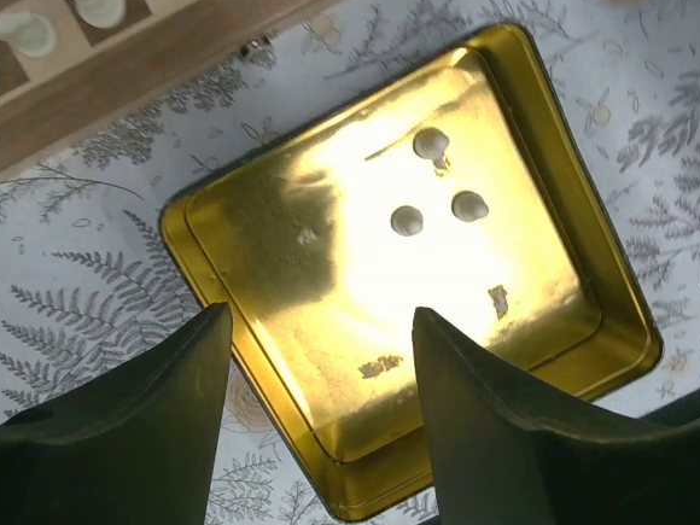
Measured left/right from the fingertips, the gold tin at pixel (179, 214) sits 0.066 m left.
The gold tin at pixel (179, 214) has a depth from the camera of 0.229 m.
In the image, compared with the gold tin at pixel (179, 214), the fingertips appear lower.
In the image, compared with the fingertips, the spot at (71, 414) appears lower.
